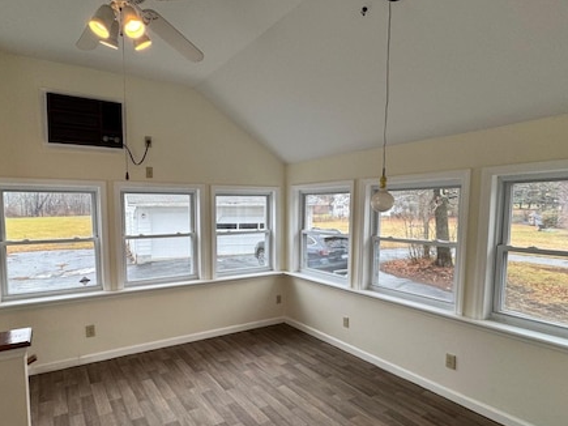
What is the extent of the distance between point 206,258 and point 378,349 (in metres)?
2.12

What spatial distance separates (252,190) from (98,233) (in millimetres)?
1947

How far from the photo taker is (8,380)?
1.50 m

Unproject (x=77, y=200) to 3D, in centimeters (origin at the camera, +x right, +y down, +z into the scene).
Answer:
(-212, -12, 323)

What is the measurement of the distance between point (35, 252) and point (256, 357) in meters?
2.49

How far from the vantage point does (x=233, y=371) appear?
3213 mm

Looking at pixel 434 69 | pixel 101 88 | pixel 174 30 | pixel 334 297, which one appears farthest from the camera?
pixel 334 297

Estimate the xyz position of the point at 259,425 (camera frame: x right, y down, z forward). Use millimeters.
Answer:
(-198, 1592, 2441)

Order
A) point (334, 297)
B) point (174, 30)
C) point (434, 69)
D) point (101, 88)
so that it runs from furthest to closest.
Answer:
point (334, 297) → point (101, 88) → point (434, 69) → point (174, 30)

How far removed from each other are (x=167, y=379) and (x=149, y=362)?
1.44 ft

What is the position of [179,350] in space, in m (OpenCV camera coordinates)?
(-1.19, 1.56, 3.61)

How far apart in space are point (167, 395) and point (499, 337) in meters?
2.68

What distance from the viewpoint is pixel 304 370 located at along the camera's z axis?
3.35 m

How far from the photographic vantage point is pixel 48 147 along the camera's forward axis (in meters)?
2.98

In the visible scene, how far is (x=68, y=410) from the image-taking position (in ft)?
7.84

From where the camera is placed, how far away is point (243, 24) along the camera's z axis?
267 centimetres

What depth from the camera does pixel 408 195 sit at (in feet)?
11.7

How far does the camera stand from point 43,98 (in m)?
2.96

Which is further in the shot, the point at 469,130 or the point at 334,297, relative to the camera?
the point at 334,297

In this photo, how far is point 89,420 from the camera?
2309 millimetres

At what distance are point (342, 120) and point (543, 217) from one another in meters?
1.75

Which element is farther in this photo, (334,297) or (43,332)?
(334,297)
